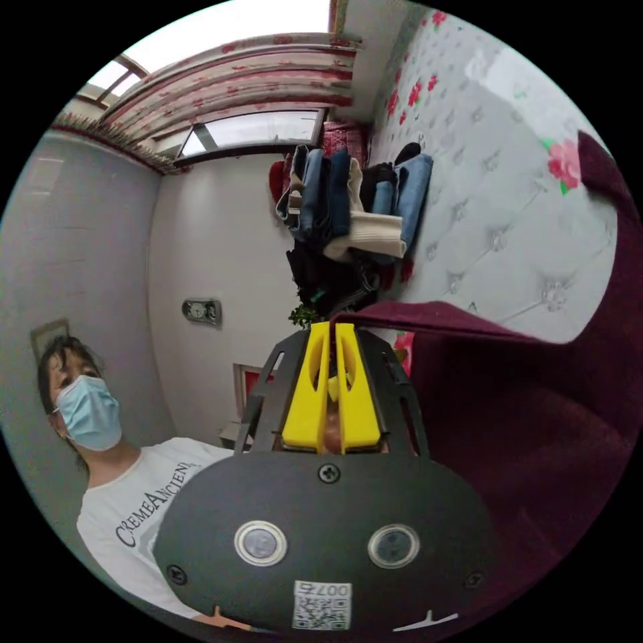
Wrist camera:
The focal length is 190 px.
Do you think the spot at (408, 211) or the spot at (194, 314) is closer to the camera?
spot at (408, 211)
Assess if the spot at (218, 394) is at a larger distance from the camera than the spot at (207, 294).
yep
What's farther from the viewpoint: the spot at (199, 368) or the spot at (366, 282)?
spot at (199, 368)
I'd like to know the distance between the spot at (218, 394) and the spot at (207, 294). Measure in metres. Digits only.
1.52
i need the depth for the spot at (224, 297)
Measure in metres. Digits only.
2.17
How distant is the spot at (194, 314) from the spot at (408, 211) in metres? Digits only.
2.63
